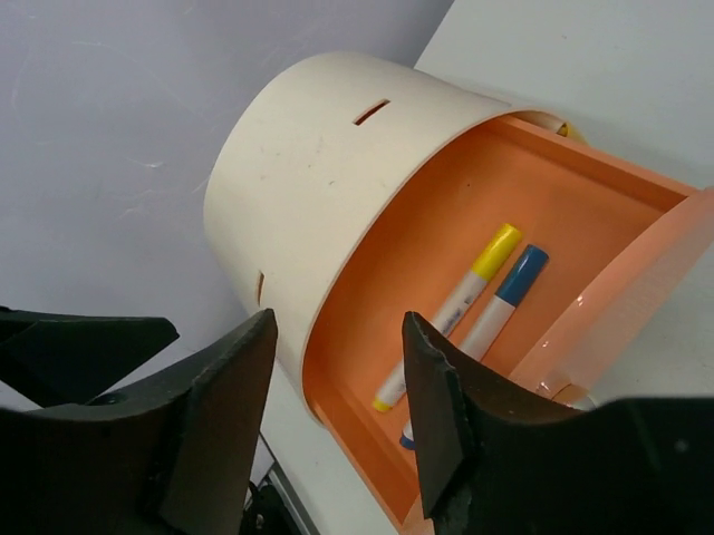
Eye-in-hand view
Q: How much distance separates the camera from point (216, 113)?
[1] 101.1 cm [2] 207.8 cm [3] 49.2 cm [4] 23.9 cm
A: 3
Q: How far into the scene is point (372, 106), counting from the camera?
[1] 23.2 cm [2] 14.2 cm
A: 1
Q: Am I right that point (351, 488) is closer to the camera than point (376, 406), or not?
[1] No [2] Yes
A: 1
